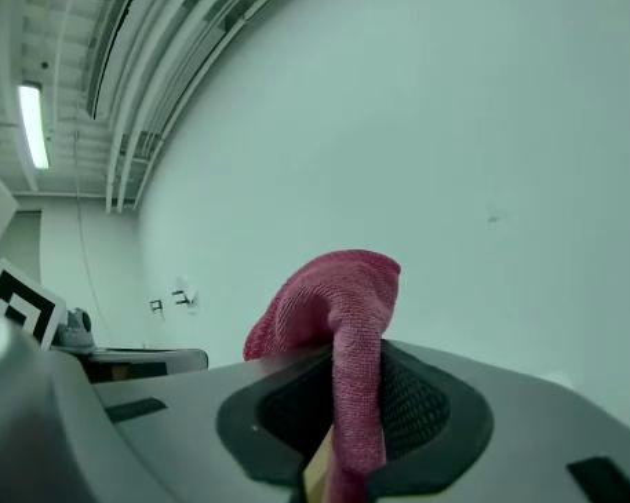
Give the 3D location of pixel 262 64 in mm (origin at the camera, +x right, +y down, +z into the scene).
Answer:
(-320, -946, 854)

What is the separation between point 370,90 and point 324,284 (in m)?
0.666

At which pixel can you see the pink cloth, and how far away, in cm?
[332, 303], 9.4 cm

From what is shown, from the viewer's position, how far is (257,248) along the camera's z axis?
0.878 metres

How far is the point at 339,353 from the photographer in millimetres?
86

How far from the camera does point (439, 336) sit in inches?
17.41

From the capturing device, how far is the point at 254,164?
0.867 meters

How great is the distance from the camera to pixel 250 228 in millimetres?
900

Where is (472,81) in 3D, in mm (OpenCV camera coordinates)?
(370, -430, 326)

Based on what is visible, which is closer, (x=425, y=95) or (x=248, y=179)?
(x=425, y=95)

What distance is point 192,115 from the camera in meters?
1.419

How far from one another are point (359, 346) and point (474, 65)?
0.678 m

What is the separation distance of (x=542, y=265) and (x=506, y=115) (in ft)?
1.183

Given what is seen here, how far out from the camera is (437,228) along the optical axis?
16.95 inches

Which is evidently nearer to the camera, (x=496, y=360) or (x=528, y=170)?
(x=528, y=170)

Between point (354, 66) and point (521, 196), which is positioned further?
point (354, 66)

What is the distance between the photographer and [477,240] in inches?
14.61

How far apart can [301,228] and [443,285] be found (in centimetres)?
47.6
